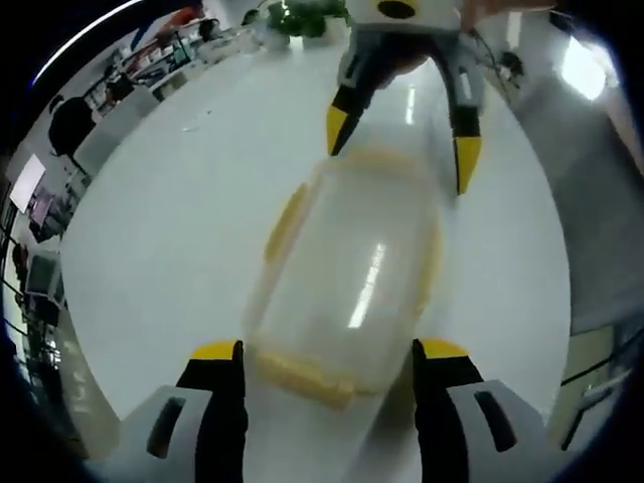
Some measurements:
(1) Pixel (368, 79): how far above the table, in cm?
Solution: 7.9
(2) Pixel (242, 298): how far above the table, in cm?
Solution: 0.0
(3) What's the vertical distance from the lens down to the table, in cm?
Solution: 14.4
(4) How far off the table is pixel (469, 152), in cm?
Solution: 5.1
